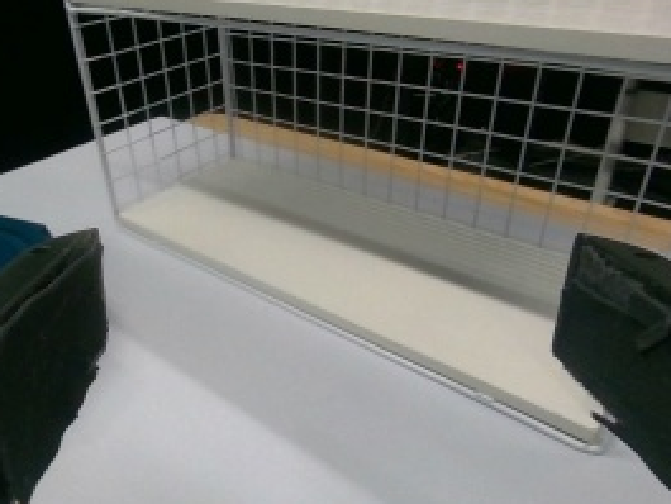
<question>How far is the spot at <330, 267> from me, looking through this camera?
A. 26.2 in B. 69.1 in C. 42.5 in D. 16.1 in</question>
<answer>D</answer>
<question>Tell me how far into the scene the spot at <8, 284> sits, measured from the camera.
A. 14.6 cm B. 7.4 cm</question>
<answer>B</answer>
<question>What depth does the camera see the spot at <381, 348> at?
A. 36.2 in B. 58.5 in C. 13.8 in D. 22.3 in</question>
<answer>C</answer>
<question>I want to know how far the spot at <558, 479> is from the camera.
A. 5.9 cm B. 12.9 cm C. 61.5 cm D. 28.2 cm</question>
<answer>D</answer>
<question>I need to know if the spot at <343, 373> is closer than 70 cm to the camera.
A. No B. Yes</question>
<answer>B</answer>
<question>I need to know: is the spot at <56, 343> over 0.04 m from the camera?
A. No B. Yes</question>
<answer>B</answer>
